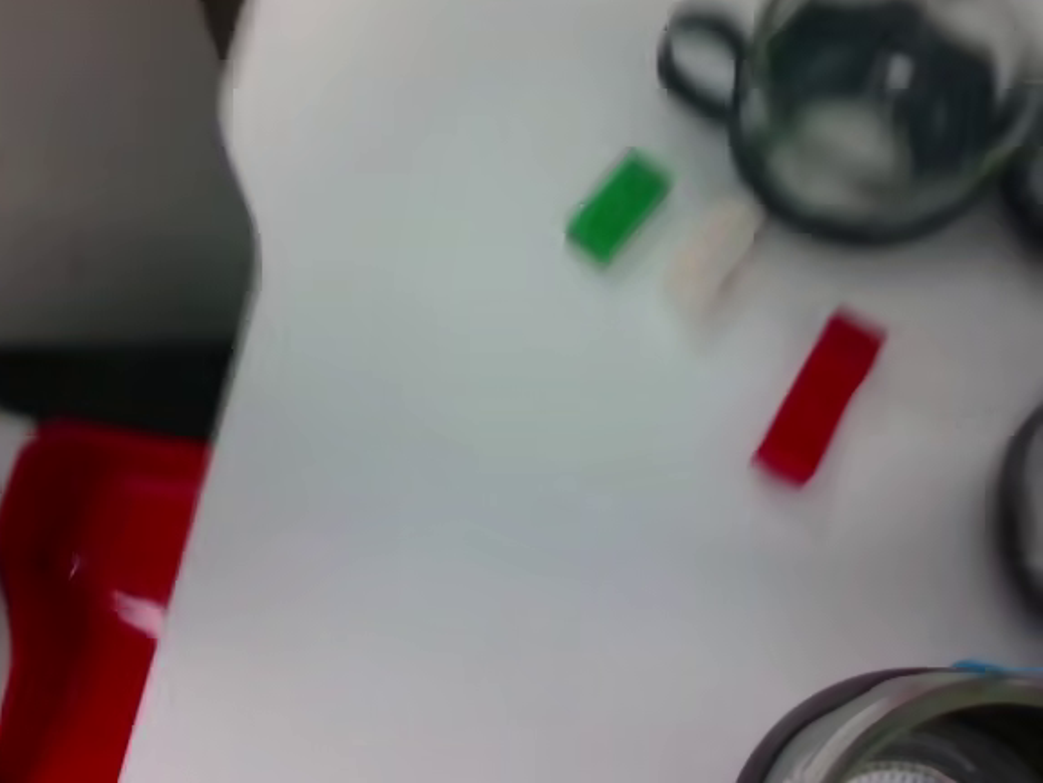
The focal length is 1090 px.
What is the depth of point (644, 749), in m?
0.283
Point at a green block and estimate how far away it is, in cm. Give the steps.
Location: (635, 187)
Edge pixels: (583, 249), (654, 165)
Apparent size = sqrt((654 - 583)**2 + (249 - 165)**2) = 110 px
Real size ~ 3.5 cm
Depth = focal length * real size / apparent size = 1090 * 3.5 / 110 = 34.7 cm
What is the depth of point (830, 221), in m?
0.307
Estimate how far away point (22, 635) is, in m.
0.720
